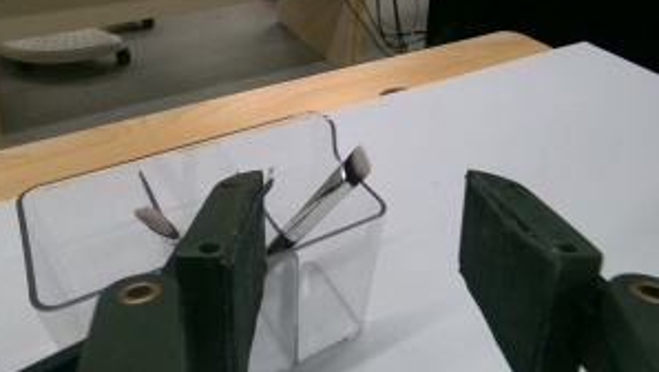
**Camera distance of the spot at pixel [507, 89], in m? Return JSON.**
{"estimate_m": 0.464}

**Estimate the distance that separates the spot at pixel [507, 89] and the spot at pixel [295, 52]. Report lengths in m. Return JSON.**
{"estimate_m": 1.524}

**Estimate how far from the lens the spot at pixel [295, 52] is. Report lengths in m. Return JSON.**
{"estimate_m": 1.891}

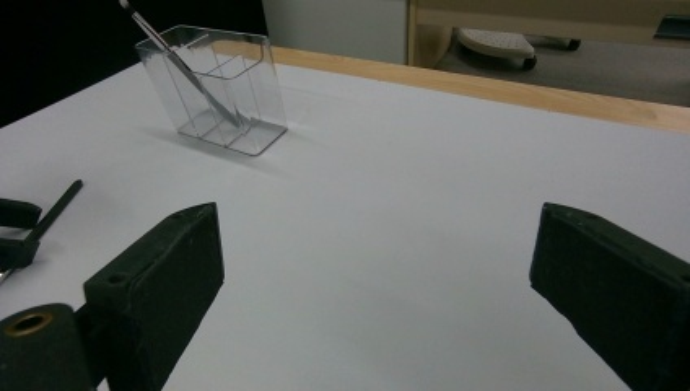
**Camera distance of the spot at pixel [589, 103], in m? Return JSON.**
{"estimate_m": 0.416}

**Estimate the distance that separates the spot at pixel [280, 329] and the spot at pixel [228, 197]. Report lengths in m. Return JSON.**
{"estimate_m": 0.142}

**Estimate how far from the lens the spot at pixel [228, 197] is. Report lengths in m. Return JSON.**
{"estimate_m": 0.321}

